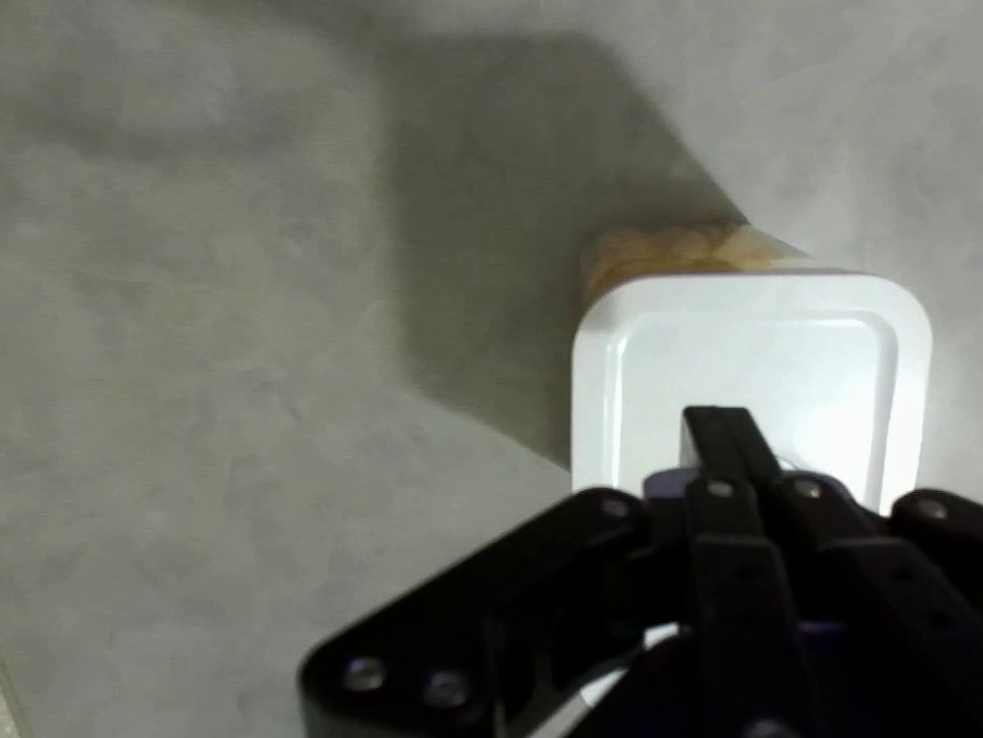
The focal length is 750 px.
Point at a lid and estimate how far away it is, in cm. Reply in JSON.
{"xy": [789, 344], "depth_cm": 22.2}
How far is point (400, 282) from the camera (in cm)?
37.5
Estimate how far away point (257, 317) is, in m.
0.38
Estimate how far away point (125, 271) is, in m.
0.37
